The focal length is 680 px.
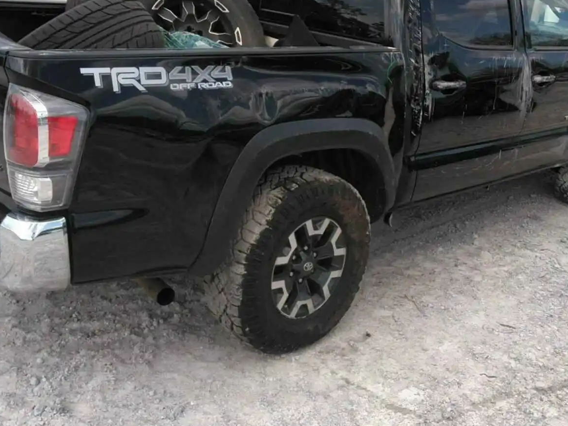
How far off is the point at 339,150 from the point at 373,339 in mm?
1003

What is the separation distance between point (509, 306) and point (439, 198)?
74cm

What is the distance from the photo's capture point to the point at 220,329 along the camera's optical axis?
358cm

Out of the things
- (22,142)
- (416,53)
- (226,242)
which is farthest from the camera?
(416,53)

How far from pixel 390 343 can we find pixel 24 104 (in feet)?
7.16

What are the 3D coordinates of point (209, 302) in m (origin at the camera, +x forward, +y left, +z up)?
(3.14, 0.34, -0.40)

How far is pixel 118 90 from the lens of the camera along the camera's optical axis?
2.42 m

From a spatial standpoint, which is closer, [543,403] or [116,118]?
[116,118]

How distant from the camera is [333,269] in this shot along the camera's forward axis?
11.0ft

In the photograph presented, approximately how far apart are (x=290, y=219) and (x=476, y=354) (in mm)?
1268

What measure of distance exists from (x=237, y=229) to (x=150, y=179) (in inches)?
19.2

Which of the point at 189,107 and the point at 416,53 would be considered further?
the point at 416,53

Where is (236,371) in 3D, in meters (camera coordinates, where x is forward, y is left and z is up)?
(3.27, 0.23, -0.74)

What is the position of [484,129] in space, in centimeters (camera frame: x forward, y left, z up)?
(402, -119, 50)

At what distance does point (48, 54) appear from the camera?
2.26 meters

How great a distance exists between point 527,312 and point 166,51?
2.61m

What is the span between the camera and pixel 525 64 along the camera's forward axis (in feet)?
13.7

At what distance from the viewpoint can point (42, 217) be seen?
2430 millimetres

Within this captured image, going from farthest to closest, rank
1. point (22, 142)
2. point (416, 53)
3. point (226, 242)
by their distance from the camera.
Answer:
point (416, 53)
point (226, 242)
point (22, 142)

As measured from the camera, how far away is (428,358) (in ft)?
11.3

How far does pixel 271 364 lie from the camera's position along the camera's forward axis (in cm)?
333

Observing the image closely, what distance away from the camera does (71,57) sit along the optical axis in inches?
90.5
